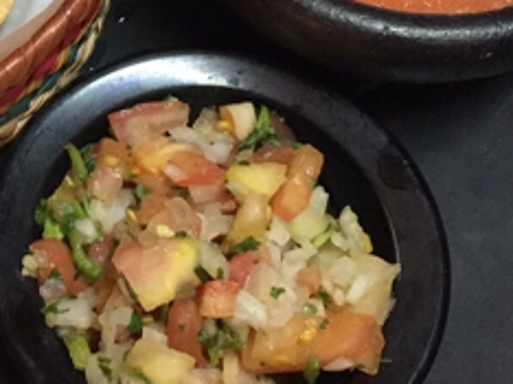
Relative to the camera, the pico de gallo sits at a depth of 37.5cm.
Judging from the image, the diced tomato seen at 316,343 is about 3.0cm long.
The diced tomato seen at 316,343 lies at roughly 36.8cm from the camera.
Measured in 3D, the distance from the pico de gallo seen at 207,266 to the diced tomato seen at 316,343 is 2.8cm.
